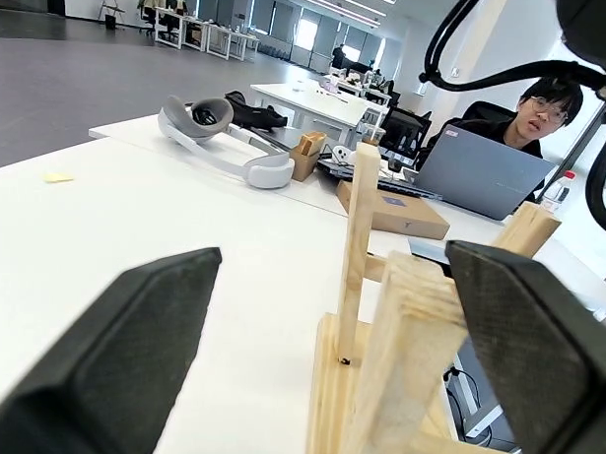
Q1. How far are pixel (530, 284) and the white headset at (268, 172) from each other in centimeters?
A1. Approx. 60.2 cm

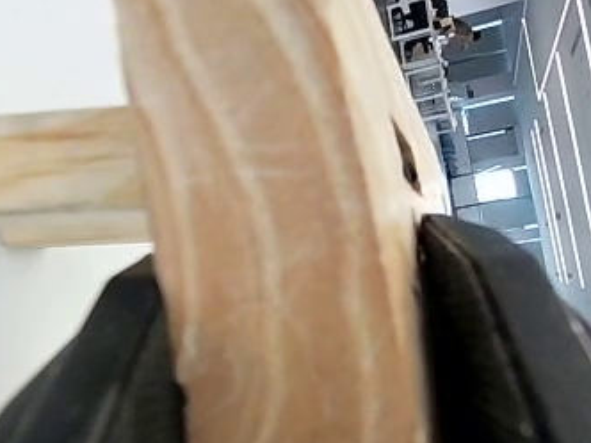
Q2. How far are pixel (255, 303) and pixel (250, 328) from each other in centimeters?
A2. Approx. 0.3 cm

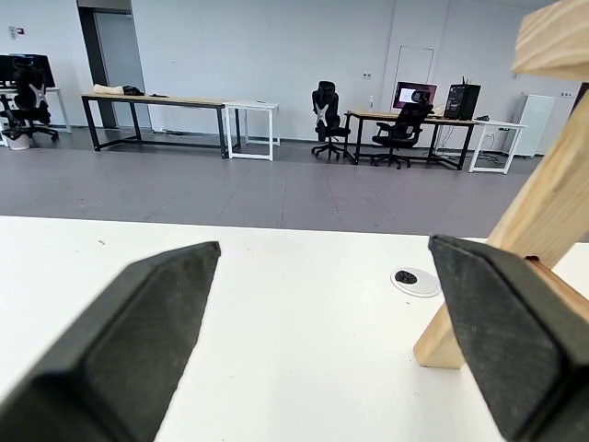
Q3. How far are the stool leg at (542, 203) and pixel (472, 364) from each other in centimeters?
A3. Approx. 11.0 cm

